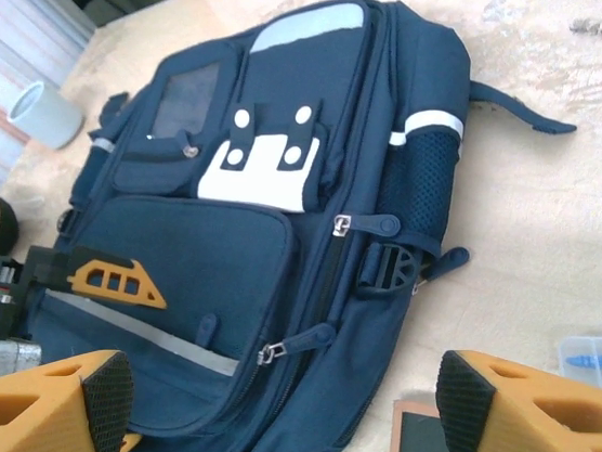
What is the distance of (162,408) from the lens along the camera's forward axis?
0.834ft

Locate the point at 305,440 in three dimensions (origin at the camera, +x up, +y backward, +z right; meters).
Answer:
(-0.115, -0.230, 0.002)

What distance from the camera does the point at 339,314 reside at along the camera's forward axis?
25.0 cm

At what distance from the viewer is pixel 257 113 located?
34.7 centimetres

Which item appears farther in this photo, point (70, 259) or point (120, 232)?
point (120, 232)

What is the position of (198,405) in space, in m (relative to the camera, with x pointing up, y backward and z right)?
(-0.104, -0.246, -0.059)

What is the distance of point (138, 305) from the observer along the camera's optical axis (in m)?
0.274

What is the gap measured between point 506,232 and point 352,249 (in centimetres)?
9.6

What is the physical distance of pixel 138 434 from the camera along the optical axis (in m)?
0.252

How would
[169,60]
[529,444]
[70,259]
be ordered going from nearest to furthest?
[529,444], [70,259], [169,60]

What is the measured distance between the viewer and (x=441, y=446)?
21.7 centimetres

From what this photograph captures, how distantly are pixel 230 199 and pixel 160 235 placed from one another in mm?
58

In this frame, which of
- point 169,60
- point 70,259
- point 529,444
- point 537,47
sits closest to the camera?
point 529,444

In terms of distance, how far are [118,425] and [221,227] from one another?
0.211 m

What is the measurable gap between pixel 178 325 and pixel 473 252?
0.195 meters

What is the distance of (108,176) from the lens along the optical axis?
42.7cm

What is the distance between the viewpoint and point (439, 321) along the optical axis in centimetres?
26.1

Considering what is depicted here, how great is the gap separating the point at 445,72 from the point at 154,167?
26.4 centimetres

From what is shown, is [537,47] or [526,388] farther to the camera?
[537,47]

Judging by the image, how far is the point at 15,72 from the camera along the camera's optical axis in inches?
29.01

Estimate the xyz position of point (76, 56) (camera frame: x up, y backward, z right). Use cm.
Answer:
(33.8, -81.9, -44.9)

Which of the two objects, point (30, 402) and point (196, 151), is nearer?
point (30, 402)
